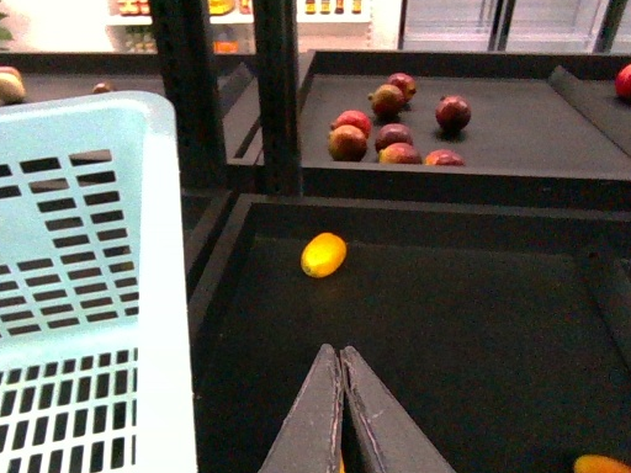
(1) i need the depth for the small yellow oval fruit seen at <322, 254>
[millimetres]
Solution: Roughly 752 millimetres from the viewpoint.
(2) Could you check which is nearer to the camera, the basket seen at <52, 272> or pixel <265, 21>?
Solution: The basket seen at <52, 272> is in front.
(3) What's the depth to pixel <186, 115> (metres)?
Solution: Pixel <186, 115> sits about 0.777 metres away.
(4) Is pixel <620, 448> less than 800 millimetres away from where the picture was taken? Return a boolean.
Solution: true
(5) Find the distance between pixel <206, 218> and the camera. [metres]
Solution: 0.783 metres, roughly.
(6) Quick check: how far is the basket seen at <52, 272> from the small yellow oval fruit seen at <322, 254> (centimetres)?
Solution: Estimated: 44.9 centimetres.
